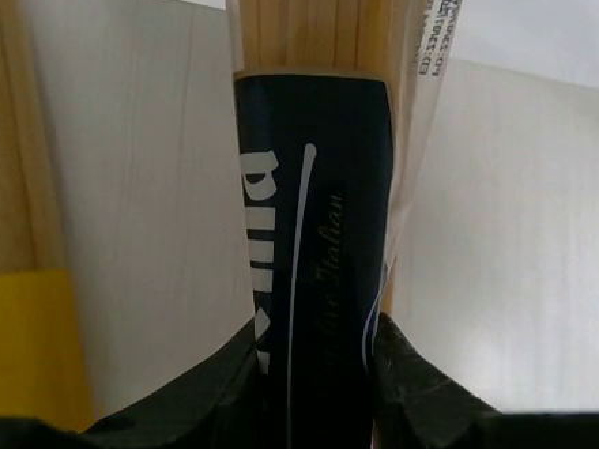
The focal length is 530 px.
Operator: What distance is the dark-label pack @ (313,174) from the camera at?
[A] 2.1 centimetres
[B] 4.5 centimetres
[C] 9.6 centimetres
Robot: [C] 9.6 centimetres
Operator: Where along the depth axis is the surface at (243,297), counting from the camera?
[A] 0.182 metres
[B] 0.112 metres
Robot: [A] 0.182 metres
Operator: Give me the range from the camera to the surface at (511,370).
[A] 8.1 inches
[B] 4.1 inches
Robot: [A] 8.1 inches
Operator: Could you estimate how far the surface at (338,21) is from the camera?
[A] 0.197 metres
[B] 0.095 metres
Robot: [B] 0.095 metres
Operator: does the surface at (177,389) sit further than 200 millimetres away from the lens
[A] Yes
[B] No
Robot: [B] No
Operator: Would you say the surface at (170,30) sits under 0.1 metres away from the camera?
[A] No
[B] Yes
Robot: [A] No
